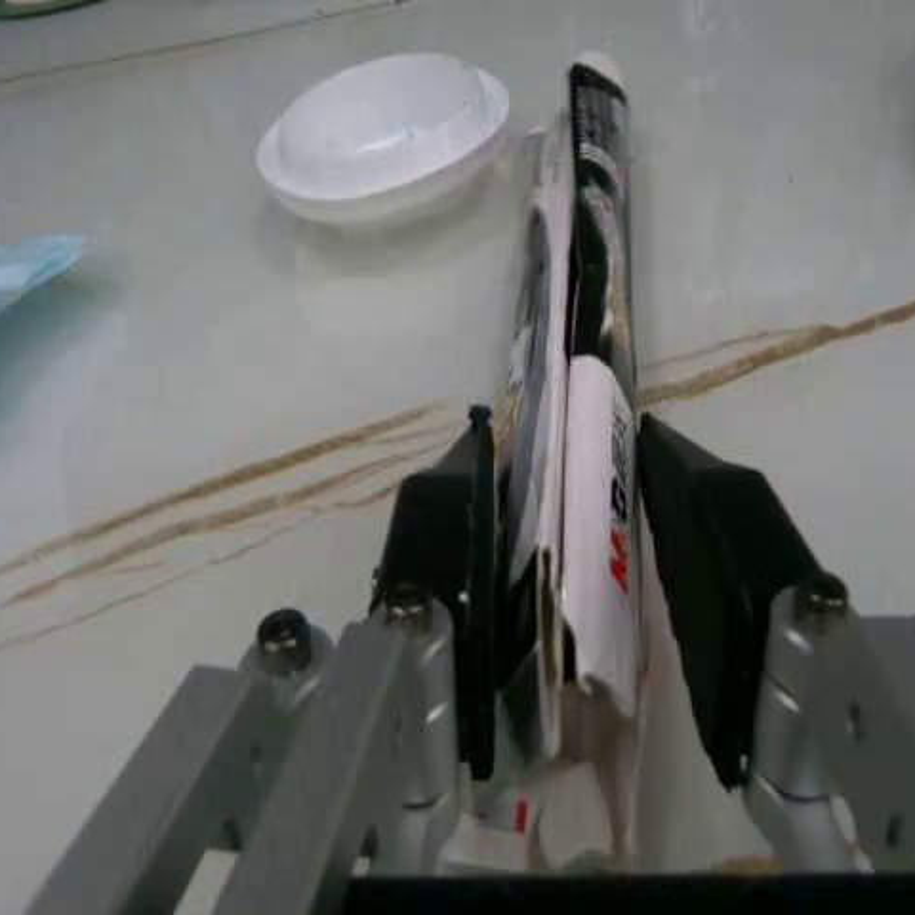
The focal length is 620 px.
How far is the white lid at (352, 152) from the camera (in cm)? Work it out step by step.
Actual size ≈ 8.7 cm
Edges: (264, 179), (509, 105)
Size in pixels = √((509 - 264)² + (179 - 105)²) = 256 px
Distance from the camera = focal length × actual size / size in pixels = 620 × 8.7 / 256 = 21.1 cm
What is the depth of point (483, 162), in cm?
21.0
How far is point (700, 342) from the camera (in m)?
0.154
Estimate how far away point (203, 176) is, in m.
0.249
